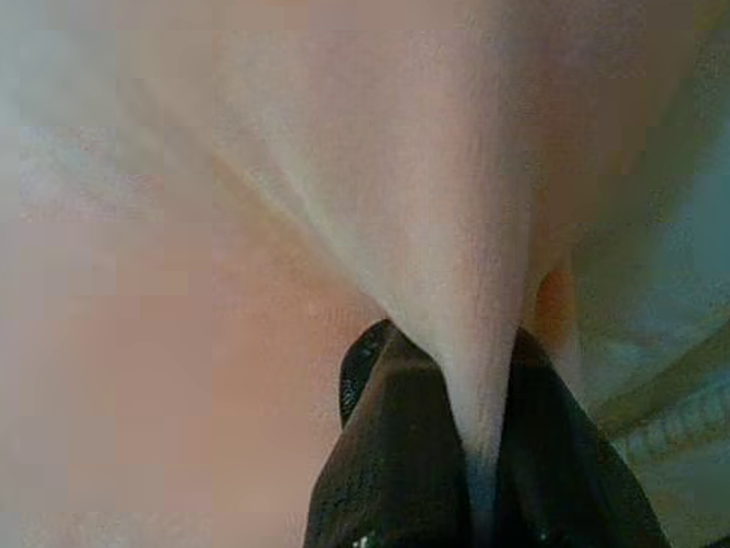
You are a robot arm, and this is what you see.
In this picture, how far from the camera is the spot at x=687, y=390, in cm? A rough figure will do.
17 centimetres.
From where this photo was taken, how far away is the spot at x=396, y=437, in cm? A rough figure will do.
6 centimetres.
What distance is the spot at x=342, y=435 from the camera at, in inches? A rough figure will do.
3 inches.
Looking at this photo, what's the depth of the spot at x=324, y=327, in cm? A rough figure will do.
11 centimetres.
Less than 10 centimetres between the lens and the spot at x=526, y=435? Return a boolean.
True
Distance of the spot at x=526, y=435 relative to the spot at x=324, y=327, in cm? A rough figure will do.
6 centimetres.
